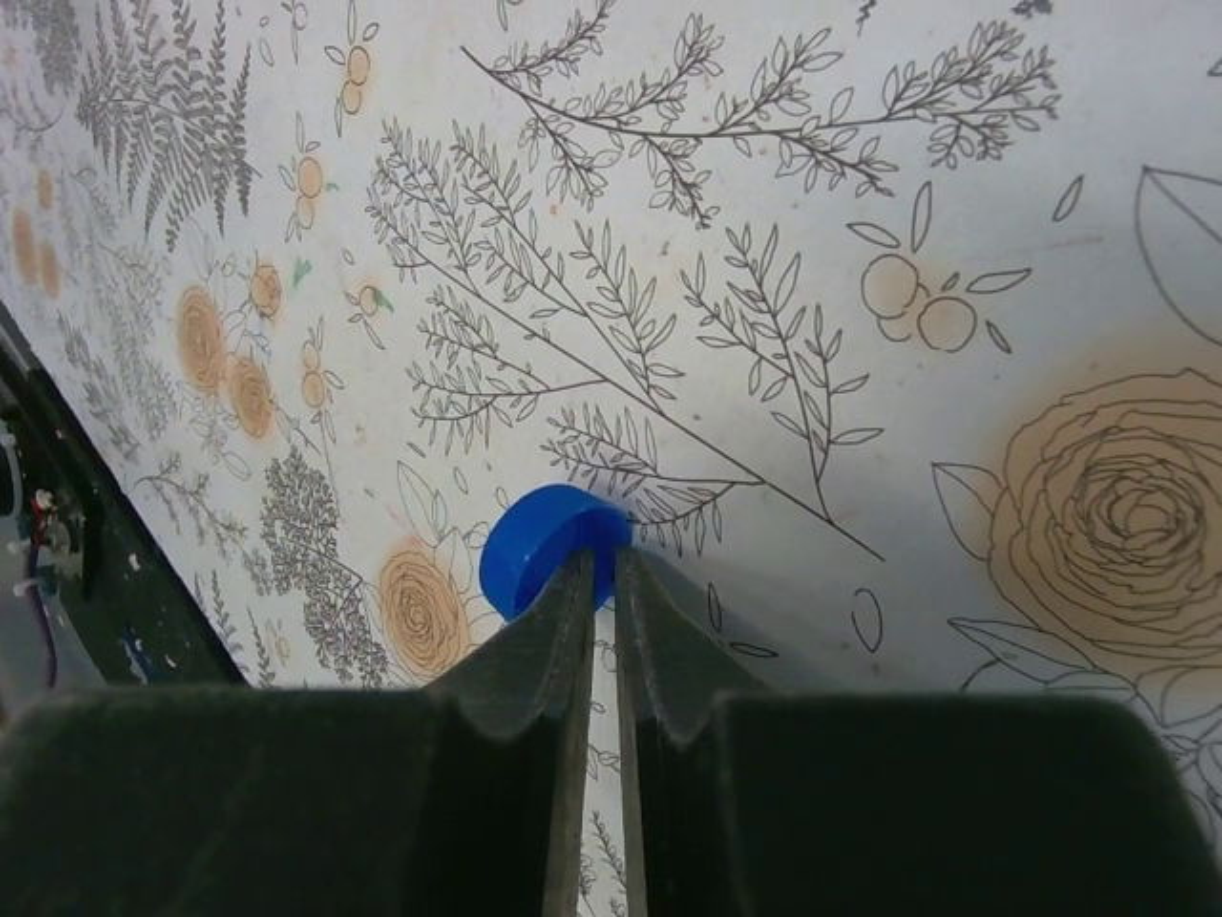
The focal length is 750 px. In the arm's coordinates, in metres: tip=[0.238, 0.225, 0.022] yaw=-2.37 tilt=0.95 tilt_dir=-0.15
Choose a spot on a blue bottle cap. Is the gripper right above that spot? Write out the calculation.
Blue bottle cap: at (558, 520)
Going straight down, the gripper lands at: (604, 563)
Offset right in the image: about -0.003 m
Offset up in the image: about 0.010 m
Image right, in the arm's axes = (cos(yaw), sin(yaw)) = (cos(-2.37), sin(-2.37)) = (-0.717, -0.697)
Image up, in the arm's axes = (-sin(yaw), cos(yaw)) = (0.697, -0.717)
Move = offset right * image right + offset up * image up = -0.003 * (-0.717, -0.697) + 0.010 * (0.697, -0.717) = (0.009, -0.005) m
Target = tip + move = (0.238, 0.225) + (0.009, -0.005) = (0.247, 0.220) m
Distance to move = sqrt(0.009^2 + (-0.005)^2) = 0.010 m
Lined up (within 0.02 m)? 0.010 < 0.02, so yes
